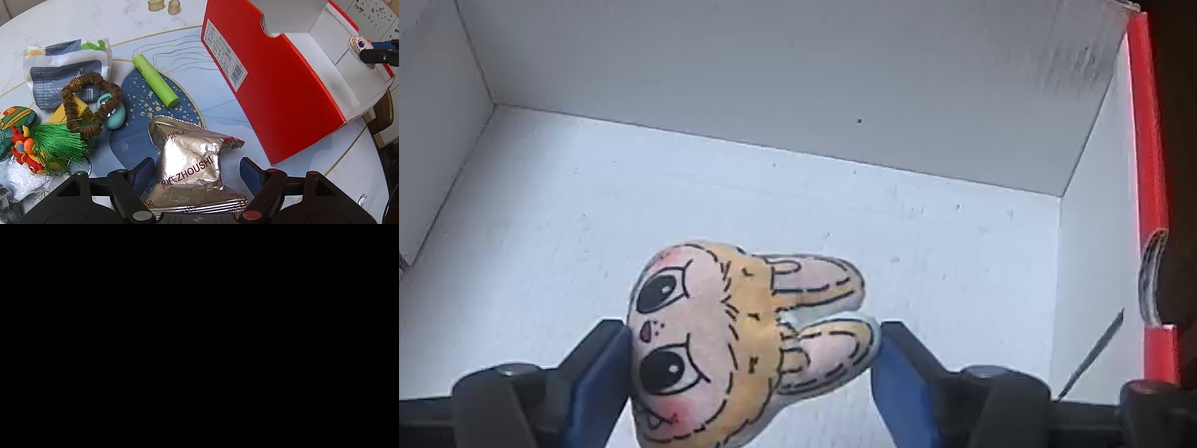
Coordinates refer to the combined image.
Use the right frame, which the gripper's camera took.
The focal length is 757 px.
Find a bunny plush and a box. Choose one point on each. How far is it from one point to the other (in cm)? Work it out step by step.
Bunny plush: at (717, 332), depth ≈ 13.7 cm
Box: at (753, 18), depth ≈ 28.5 cm
Gap across the image ≈ 8.7 cm
Depth gap = 28.5 − 13.7 = 14.8 cm
Total distance = √(gap across the image² + depth gap²) = √(8.7² + 14.8²) = 17.2 cm
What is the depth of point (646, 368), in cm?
13.8
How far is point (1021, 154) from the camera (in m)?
0.298
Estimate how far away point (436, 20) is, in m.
0.298
